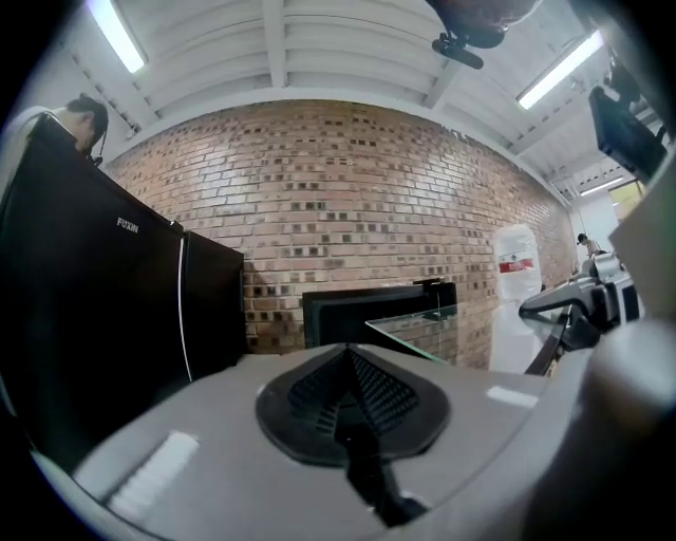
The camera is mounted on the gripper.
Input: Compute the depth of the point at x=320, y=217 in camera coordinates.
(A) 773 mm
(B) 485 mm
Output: (A) 773 mm
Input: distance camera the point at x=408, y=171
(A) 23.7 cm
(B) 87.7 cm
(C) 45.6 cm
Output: (B) 87.7 cm
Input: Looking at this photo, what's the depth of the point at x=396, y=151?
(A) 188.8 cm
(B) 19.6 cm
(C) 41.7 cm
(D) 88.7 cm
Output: (D) 88.7 cm
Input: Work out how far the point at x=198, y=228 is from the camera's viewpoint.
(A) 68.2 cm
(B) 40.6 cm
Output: (A) 68.2 cm
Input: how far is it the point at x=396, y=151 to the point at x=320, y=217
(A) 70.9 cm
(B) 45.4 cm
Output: (A) 70.9 cm
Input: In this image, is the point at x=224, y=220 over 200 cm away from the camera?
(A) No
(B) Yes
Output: (A) No
